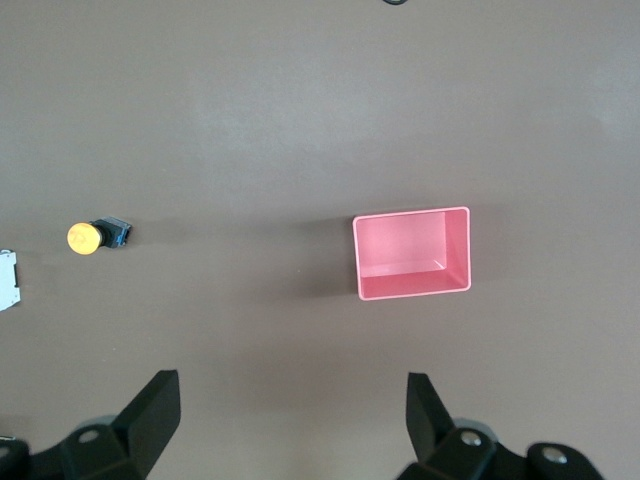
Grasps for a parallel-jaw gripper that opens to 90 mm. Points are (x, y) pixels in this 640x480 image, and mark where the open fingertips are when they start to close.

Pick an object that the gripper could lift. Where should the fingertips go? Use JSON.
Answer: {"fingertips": [[88, 212], [106, 255]]}

